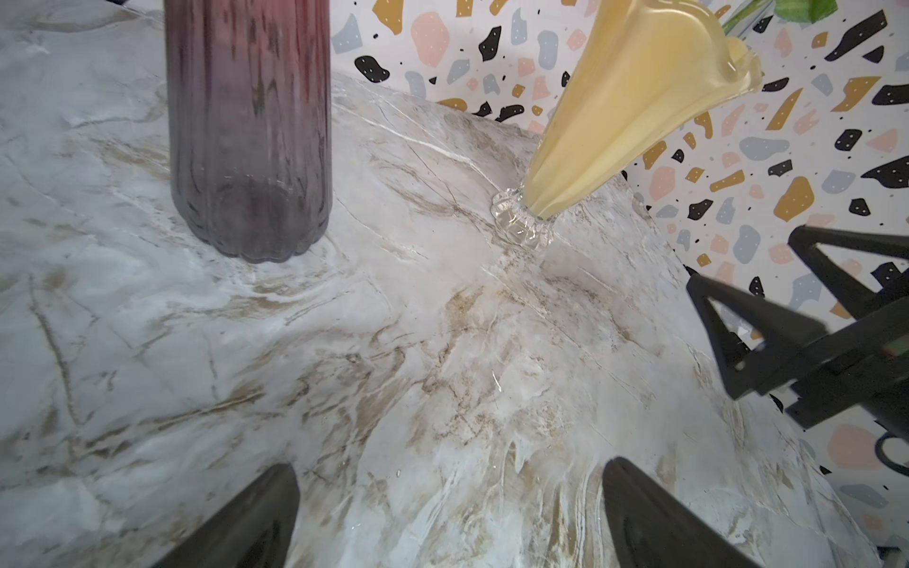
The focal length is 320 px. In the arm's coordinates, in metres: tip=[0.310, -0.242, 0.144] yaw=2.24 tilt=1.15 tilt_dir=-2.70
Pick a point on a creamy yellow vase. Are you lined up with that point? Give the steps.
Creamy yellow vase: pixel (661, 66)
Spot straight below the gripper: (353, 510)
Gap right in the image: about 0.137 m
Gap up in the image: about 0.247 m
Image right, in the arm's axes = (cos(yaw), sin(yaw)) = (cos(2.24), sin(2.24)) = (-0.620, 0.784)
Image up, in the arm's axes = (-sin(yaw), cos(yaw)) = (-0.784, -0.620)
Move = gap right * image right + gap up * image up = 0.137 * (-0.620, 0.784) + 0.247 * (-0.784, -0.620) = (-0.279, -0.046) m
Target = tip + move = (0.310, -0.242) + (-0.279, -0.046) = (0.031, -0.288) m
Length of the move = sqrt((-0.279)^2 + (-0.046)^2) = 0.283 m
Lined up (within 0.02 m)? 0.283 >= 0.02, so no
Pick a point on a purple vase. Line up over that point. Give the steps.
Purple vase: pixel (247, 50)
Spot straight below the gripper: (353, 510)
Gap right in the image: about -0.104 m
Gap up in the image: about 0.157 m
Image right, in the arm's axes = (cos(yaw), sin(yaw)) = (cos(2.24), sin(2.24)) = (-0.620, 0.784)
Image up, in the arm's axes = (-sin(yaw), cos(yaw)) = (-0.784, -0.620)
Move = gap right * image right + gap up * image up = -0.104 * (-0.620, 0.784) + 0.157 * (-0.784, -0.620) = (-0.059, -0.179) m
Target = tip + move = (0.310, -0.242) + (-0.059, -0.179) = (0.251, -0.421) m
Length of the move = sqrt((-0.059)^2 + (-0.179)^2) = 0.188 m
Already lined up (within 0.02 m)? 0.188 >= 0.02, so no
